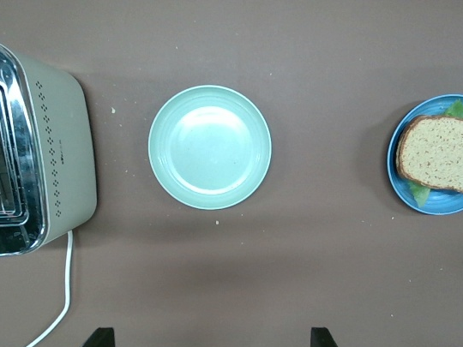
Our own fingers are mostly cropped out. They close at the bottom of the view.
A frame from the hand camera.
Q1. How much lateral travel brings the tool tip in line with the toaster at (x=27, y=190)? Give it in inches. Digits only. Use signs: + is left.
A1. +9.1

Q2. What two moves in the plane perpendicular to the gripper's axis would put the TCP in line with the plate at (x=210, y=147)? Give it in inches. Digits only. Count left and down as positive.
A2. +1.2, -5.1

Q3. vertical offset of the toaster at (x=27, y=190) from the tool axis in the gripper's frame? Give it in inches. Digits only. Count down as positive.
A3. -2.5

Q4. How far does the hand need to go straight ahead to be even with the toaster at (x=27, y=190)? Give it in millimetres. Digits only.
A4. 226

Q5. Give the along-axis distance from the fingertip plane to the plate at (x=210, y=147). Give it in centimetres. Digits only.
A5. 40.1

